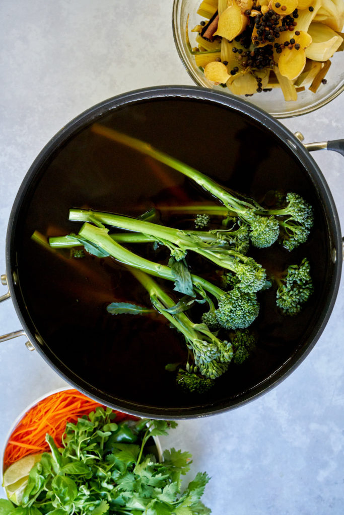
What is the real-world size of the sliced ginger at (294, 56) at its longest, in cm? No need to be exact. Estimated 4 centimetres.
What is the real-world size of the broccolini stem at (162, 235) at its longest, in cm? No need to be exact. Estimated 15 centimetres.
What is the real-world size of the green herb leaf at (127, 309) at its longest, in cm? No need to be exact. Estimated 4 centimetres.
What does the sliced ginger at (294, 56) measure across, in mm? Roughly 21 millimetres.
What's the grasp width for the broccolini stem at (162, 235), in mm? That'd be about 12 millimetres.
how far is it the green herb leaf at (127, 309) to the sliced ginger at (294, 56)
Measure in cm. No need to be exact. Around 26 centimetres, point to point.
